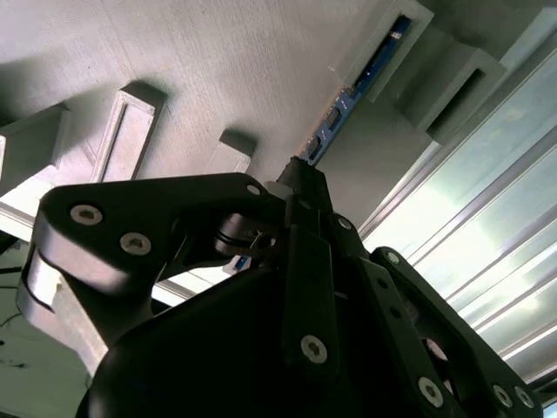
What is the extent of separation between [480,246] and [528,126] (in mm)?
73

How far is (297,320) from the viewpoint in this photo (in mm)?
68

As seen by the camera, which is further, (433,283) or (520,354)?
(520,354)

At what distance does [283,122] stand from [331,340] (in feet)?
0.379

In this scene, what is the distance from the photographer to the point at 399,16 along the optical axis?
4.79 inches

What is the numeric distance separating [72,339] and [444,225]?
188 millimetres

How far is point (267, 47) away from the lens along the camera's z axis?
14.6 centimetres

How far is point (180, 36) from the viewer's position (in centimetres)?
14.4

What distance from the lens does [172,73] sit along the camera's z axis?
0.152m

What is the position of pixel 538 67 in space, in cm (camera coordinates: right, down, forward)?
(11.6, -6.2, 15.2)

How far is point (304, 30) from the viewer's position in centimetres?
14.2

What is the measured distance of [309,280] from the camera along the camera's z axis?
0.081 m

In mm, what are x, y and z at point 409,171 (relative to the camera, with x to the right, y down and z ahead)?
(68, -18, 179)

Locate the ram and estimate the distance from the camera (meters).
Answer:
(338, 116), 0.146 meters

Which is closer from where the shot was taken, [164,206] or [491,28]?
[164,206]

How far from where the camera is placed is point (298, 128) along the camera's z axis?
16.4 centimetres

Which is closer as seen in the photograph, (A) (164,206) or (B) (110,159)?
(A) (164,206)

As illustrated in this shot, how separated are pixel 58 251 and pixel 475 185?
19.0 cm
